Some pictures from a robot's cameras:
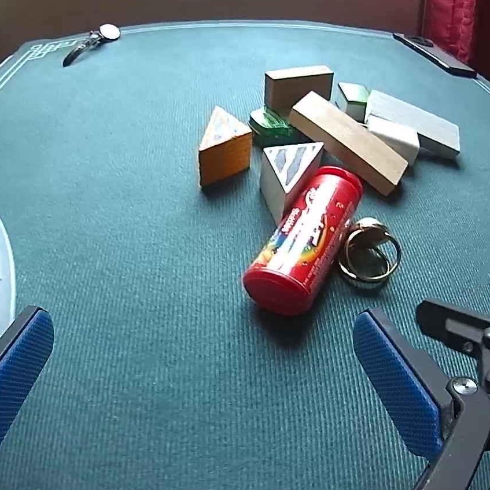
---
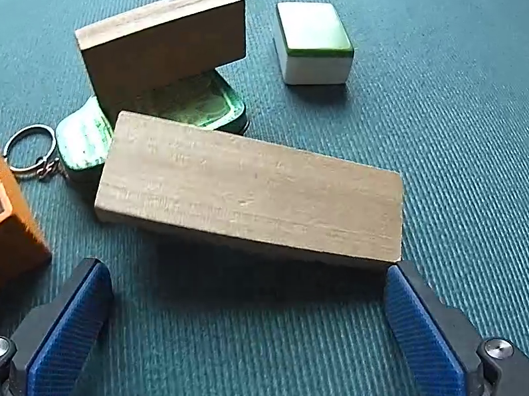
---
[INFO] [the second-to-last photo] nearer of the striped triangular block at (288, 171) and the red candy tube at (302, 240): red candy tube
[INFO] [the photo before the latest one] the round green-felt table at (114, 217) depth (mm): 216
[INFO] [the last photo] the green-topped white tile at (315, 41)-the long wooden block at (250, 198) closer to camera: long wooden block
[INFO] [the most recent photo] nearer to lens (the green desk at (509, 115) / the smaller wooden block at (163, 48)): smaller wooden block
